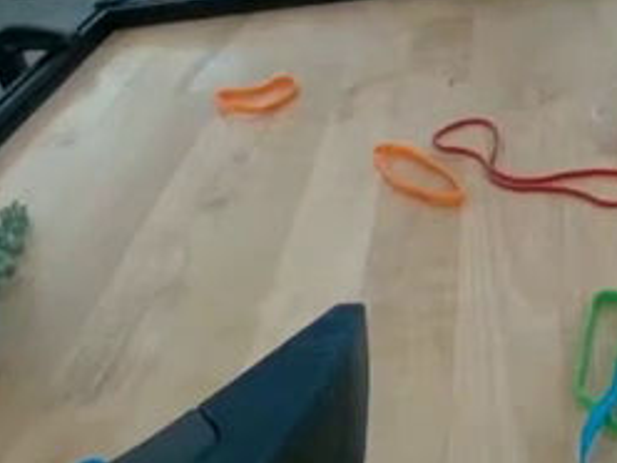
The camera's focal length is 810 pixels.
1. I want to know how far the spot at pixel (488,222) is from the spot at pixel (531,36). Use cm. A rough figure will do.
About 23 cm.
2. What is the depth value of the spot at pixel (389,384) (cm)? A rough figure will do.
About 33 cm.
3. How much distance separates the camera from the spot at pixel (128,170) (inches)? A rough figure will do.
About 21 in.
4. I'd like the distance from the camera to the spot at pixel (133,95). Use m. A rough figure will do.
About 0.64 m.
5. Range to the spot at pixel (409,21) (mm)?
About 645 mm.
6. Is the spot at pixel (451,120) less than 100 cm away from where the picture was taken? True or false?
True.
